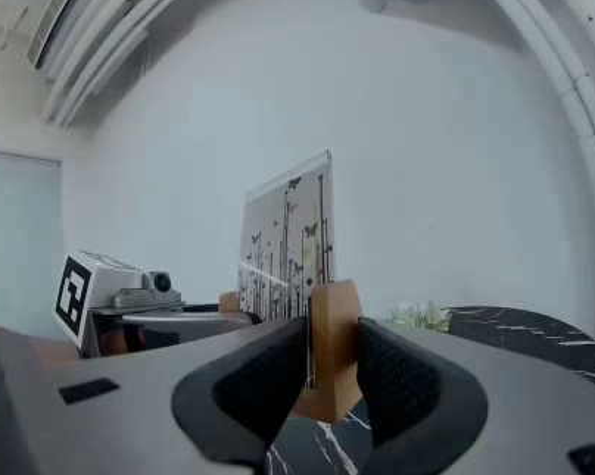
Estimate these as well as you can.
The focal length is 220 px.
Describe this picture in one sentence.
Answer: A gripper's dark fingers are closed around the wooden part of a stand holding a clear panel with a butterfly print, above a dark marbled table in a white room.
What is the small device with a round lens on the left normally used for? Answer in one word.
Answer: Filming
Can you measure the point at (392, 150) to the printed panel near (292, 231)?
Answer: Roughly 28.2 in
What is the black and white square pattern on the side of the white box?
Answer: It is a printed visual marker, like those used for tracking.
